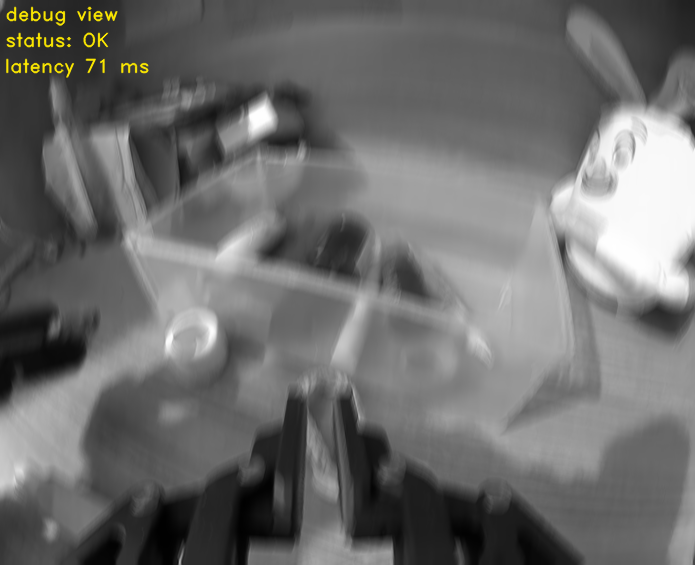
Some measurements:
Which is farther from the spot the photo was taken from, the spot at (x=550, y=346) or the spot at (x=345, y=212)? the spot at (x=345, y=212)
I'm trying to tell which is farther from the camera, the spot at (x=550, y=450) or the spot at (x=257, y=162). the spot at (x=257, y=162)
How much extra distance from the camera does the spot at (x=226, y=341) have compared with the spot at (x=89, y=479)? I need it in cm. 8.9 centimetres
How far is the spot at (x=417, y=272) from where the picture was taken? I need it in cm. 21.1 centimetres
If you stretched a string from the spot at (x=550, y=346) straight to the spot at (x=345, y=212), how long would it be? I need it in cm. 22.1 centimetres
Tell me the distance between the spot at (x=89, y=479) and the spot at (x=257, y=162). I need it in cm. 29.1 centimetres
